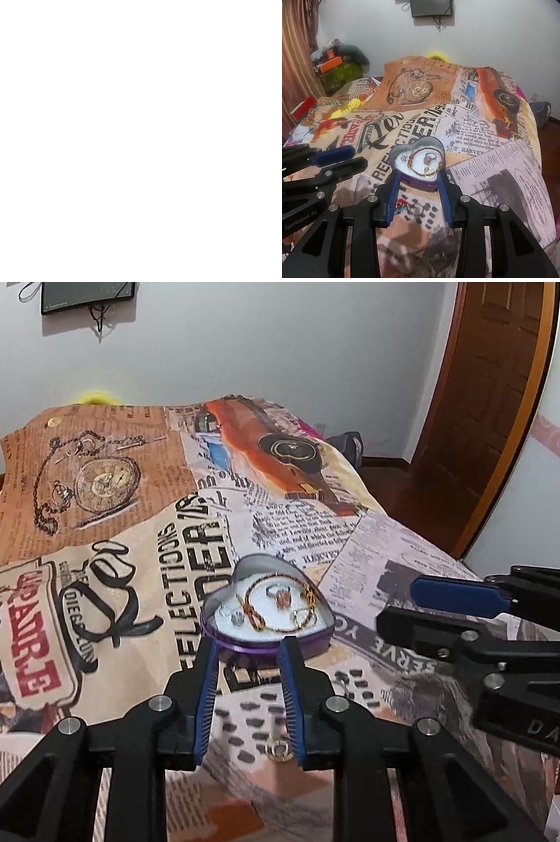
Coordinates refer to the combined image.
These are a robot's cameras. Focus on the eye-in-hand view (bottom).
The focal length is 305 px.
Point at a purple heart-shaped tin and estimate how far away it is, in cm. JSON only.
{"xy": [310, 641], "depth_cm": 21.4}
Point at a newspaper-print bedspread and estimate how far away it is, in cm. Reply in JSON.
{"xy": [111, 558], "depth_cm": 31.1}
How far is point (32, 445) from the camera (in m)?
0.450
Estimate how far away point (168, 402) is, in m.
1.233
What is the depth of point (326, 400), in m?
1.502
